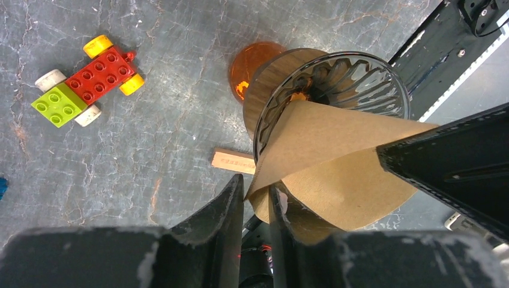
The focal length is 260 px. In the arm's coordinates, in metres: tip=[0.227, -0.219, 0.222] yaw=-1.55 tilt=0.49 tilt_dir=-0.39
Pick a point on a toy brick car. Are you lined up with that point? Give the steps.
Toy brick car: pixel (71, 94)
Going straight down, the gripper lands at: (222, 92)
Gap right in the image: about -0.158 m
Gap up in the image: about 0.016 m
Image right, in the arm's axes = (cos(yaw), sin(yaw)) = (cos(-1.55), sin(-1.55)) = (0.021, -1.000)
Image up, in the arm's axes = (-sin(yaw), cos(yaw)) = (1.000, 0.021)
Move = gap right * image right + gap up * image up = -0.158 * (0.021, -1.000) + 0.016 * (1.000, 0.021) = (0.013, 0.158) m
Goal = tip + move = (0.227, -0.219) + (0.013, 0.158) = (0.240, -0.061) m
Distance to move = sqrt(0.013^2 + 0.158^2) = 0.159 m
Lined up (within 0.02 m)? 0.159 >= 0.02, so no
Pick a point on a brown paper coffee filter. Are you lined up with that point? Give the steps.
Brown paper coffee filter: pixel (319, 156)
Going straight down, the gripper lands at: (222, 92)
Gap right in the image: about 0.030 m
Gap up in the image: about 0.017 m, ignoring height (the point only appears below the landing spot because of the viewpoint)
Image right, in the arm's axes = (cos(yaw), sin(yaw)) = (cos(-1.55), sin(-1.55)) = (0.021, -1.000)
Image up, in the arm's axes = (-sin(yaw), cos(yaw)) = (1.000, 0.021)
Move = gap right * image right + gap up * image up = 0.030 * (0.021, -1.000) + 0.017 * (1.000, 0.021) = (0.018, -0.030) m
Goal = tip + move = (0.227, -0.219) + (0.018, -0.030) = (0.245, -0.249) m
Distance to move = sqrt(0.018^2 + (-0.030)^2) = 0.035 m
Lined up (within 0.02 m)? 0.035 >= 0.02, so no
